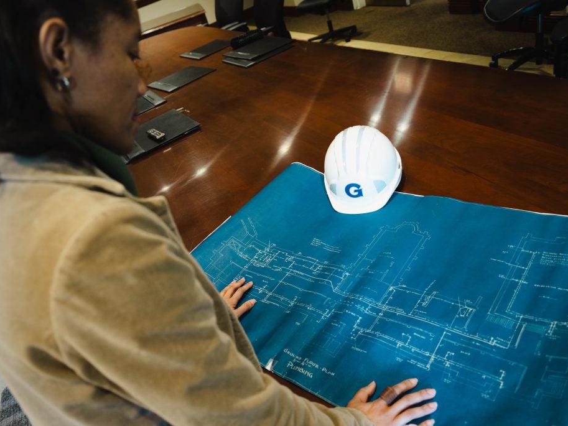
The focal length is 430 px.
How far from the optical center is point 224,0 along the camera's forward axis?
12.2 feet

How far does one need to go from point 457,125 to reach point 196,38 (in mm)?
2267

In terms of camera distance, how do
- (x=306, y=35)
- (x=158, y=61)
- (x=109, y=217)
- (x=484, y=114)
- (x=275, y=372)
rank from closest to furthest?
(x=109, y=217)
(x=275, y=372)
(x=484, y=114)
(x=158, y=61)
(x=306, y=35)

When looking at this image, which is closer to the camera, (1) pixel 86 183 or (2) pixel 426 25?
(1) pixel 86 183

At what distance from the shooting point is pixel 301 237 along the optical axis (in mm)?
1108

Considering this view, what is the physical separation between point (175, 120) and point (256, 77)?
45 centimetres

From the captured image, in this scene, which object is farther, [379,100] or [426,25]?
[426,25]

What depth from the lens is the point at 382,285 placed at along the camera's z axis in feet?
2.95

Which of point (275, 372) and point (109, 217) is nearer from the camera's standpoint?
point (109, 217)

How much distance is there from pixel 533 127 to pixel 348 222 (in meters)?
0.57

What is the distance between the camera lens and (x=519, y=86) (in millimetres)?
1344

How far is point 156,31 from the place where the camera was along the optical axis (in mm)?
4573

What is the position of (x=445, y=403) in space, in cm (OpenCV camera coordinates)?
(25, 29, 67)

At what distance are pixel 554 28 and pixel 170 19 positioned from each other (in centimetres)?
410

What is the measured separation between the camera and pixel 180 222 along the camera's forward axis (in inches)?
50.8

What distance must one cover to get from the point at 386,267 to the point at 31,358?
685 mm

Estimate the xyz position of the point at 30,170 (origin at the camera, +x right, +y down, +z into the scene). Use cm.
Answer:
(-25, -4, 43)

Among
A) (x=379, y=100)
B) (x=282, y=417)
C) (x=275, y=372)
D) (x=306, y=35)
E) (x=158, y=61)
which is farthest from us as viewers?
(x=306, y=35)

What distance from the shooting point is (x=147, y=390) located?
0.44 meters

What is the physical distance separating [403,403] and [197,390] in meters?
0.37

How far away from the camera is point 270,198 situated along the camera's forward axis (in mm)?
1268

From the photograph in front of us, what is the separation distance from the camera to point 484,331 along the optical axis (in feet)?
2.42

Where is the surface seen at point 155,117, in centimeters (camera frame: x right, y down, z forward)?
(-58, -43, 198)
